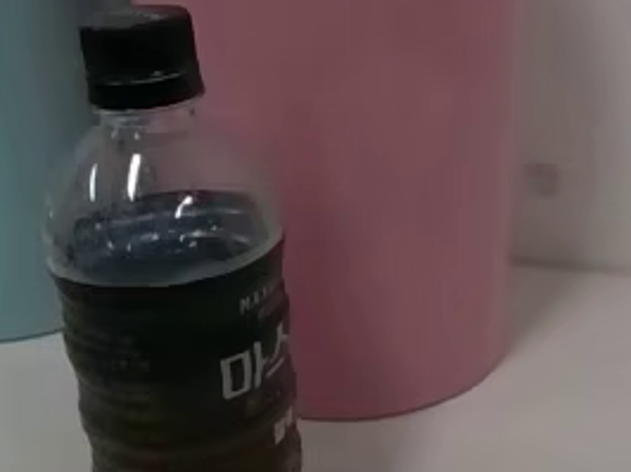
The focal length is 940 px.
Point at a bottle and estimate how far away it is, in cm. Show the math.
Position in the image: (179, 311)
Edge pixels: (62, 333), (285, 288)
Size in pixels = √((285 - 62)² + (333 - 288)²) = 227 px
Real size ≈ 6.6 cm
Distance from the camera = focal length × real size / size in pixels = 940 × 6.6 / 227 = 27.3 cm
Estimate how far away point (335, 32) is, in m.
0.31
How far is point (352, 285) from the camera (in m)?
0.36
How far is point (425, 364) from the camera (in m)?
0.38
